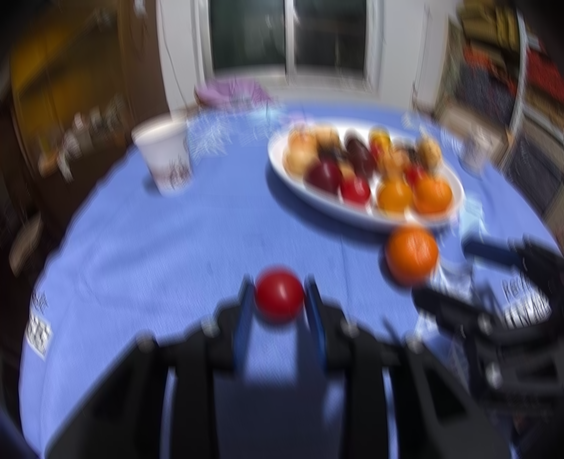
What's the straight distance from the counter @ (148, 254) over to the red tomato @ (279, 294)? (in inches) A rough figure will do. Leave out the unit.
5
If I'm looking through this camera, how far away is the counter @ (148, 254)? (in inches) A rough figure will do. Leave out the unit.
7
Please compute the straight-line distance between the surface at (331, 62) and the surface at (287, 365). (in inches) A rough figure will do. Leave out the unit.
62
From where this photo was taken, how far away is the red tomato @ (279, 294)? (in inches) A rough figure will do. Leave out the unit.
4
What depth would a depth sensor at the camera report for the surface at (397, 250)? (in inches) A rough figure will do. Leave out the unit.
6
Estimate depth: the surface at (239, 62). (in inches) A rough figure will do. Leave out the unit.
43
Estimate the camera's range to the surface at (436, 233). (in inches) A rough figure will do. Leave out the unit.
8
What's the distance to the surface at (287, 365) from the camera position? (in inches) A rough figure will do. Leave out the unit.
5
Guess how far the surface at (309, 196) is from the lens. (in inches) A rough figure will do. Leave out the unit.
7
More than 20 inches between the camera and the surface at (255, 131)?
Nope.
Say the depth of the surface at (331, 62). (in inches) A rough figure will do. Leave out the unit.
43
